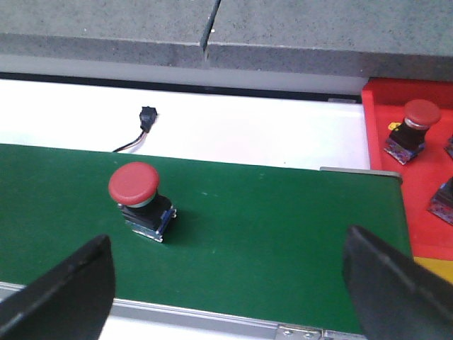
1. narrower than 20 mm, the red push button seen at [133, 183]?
No
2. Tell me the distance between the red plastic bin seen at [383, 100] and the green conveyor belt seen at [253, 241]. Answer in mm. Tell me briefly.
Around 301 mm.
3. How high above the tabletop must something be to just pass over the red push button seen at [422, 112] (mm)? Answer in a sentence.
It reaches 81 mm.
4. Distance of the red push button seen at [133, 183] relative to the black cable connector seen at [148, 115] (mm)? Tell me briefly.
About 246 mm.
